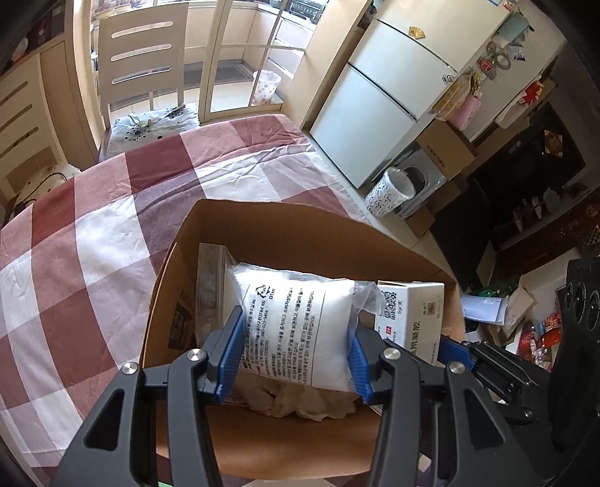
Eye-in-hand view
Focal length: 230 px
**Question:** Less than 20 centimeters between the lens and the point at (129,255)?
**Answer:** No

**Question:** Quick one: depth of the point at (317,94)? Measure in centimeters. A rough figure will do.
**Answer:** Somewhere near 129 centimeters.

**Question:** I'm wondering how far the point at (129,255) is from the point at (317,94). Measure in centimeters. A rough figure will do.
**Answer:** Estimated: 154 centimeters.

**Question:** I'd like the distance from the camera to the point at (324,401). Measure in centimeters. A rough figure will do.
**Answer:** Roughly 20 centimeters from the viewpoint.

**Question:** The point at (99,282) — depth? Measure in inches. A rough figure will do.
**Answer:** That's 8 inches.

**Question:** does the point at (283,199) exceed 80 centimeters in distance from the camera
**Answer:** No

